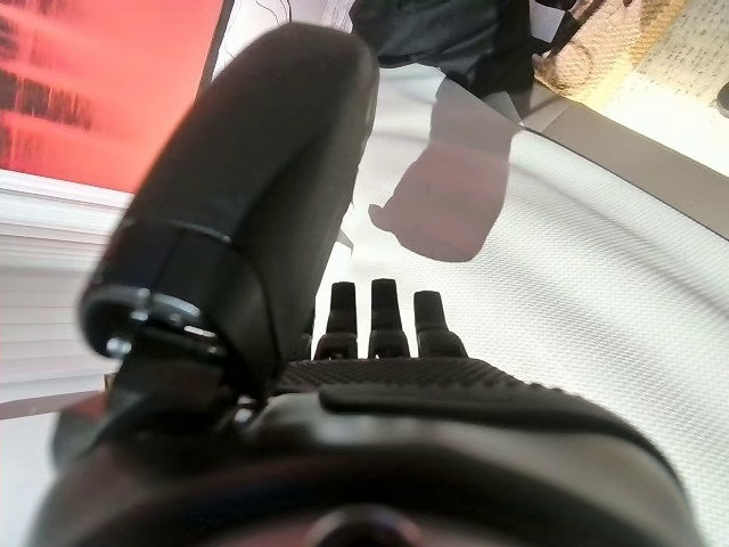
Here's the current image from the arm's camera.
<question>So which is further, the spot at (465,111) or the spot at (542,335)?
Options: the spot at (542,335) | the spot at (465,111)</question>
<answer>the spot at (465,111)</answer>
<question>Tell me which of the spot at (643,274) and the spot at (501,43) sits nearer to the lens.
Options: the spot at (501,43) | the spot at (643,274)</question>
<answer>the spot at (643,274)</answer>
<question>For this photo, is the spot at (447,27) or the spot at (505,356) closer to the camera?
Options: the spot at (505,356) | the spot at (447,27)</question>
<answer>the spot at (505,356)</answer>
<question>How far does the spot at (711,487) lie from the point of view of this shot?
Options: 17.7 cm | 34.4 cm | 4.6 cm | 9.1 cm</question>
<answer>17.7 cm</answer>
